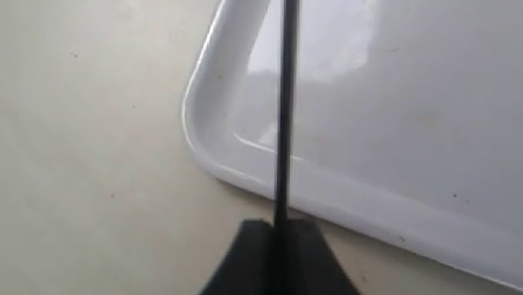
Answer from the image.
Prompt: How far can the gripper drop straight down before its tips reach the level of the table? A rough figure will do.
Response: 102 mm

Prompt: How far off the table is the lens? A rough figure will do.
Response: 220 mm

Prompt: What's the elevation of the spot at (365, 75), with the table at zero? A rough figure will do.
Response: 0 mm

